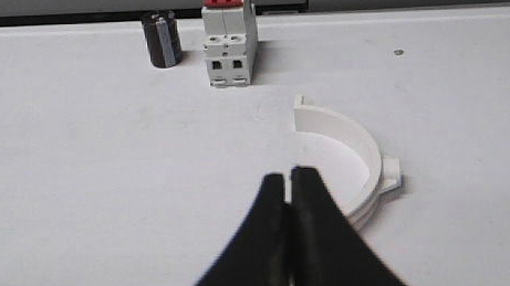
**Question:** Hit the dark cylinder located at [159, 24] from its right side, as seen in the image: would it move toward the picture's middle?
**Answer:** no

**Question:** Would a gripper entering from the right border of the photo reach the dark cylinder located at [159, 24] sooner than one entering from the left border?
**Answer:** no

